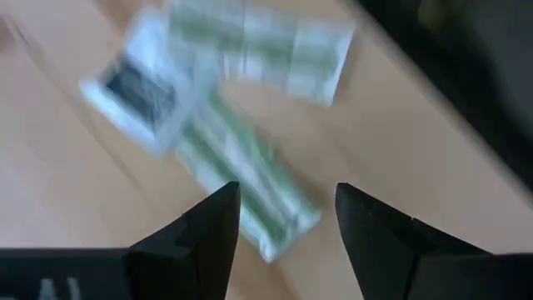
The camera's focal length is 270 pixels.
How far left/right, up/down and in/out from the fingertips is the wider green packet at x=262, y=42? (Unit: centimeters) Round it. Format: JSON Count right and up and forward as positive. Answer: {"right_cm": -1, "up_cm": 6, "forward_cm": 5}
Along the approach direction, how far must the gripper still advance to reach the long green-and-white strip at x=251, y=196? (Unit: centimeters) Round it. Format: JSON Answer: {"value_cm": 2}
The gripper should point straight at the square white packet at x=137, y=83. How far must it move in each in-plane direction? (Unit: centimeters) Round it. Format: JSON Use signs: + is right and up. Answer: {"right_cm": -8, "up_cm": 4}
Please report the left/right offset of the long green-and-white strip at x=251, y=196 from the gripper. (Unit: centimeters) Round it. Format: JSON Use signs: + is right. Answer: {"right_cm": -2}
